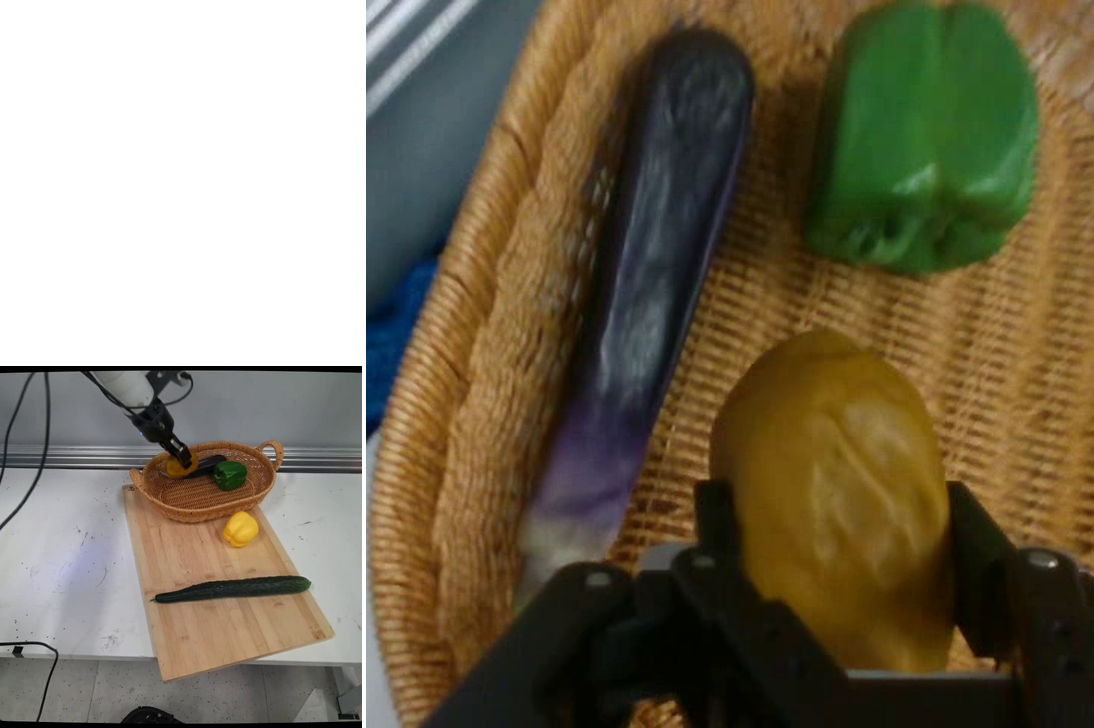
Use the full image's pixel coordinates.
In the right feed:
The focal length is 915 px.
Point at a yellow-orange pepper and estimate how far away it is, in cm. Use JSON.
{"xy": [844, 493], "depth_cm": 16.3}
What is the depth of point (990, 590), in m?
0.15
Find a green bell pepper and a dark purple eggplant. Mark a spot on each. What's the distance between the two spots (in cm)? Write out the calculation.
Green bell pepper: pixel (929, 137), depth ≈ 27.7 cm
Dark purple eggplant: pixel (649, 289), depth ≈ 28.2 cm
Gap in the image plane ≈ 9.6 cm
Depth gap = 28.2 − 27.7 = 0.5 cm
Straight-line distance = √(gap in the image plane² + depth gap²) = √(9.6² + 0.5²) = 9.6 cm
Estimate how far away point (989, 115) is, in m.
0.28
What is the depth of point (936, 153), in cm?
27.6
